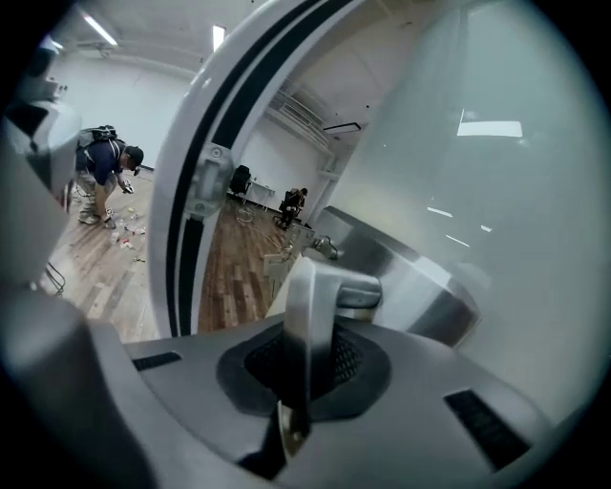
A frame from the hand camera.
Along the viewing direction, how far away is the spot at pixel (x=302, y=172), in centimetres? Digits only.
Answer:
486.5
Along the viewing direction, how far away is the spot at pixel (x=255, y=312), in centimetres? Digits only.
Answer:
118.5
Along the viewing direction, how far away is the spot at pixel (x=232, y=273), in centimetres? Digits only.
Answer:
148.8
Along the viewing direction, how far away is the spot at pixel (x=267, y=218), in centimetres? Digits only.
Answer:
418.0
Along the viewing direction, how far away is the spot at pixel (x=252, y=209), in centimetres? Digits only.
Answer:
425.8
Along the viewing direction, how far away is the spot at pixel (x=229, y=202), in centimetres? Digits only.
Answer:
375.4
